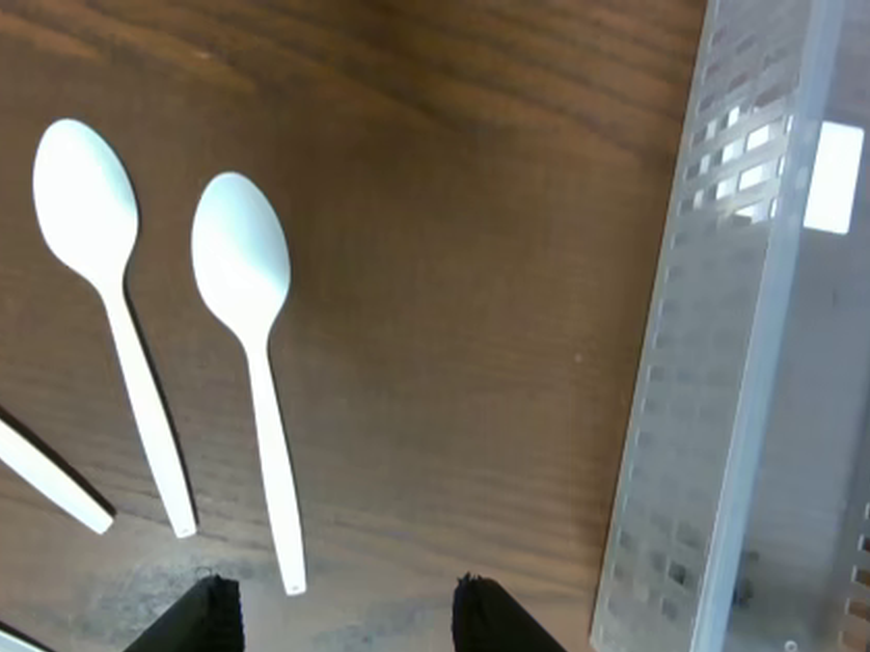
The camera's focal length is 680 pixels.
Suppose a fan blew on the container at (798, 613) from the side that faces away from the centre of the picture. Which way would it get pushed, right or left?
Left
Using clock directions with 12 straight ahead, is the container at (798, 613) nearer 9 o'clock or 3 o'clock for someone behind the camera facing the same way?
3 o'clock
